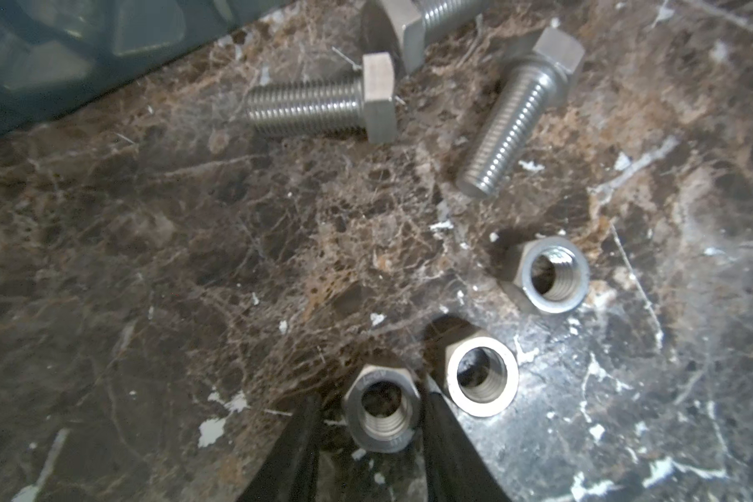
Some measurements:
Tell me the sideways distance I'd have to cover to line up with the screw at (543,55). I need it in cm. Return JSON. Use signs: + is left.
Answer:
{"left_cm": -5.3}
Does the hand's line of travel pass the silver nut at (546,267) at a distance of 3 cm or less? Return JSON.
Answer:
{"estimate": false}
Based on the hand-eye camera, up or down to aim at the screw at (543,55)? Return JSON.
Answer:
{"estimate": "up"}
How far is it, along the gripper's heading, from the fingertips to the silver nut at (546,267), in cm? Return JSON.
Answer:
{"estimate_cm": 2.9}
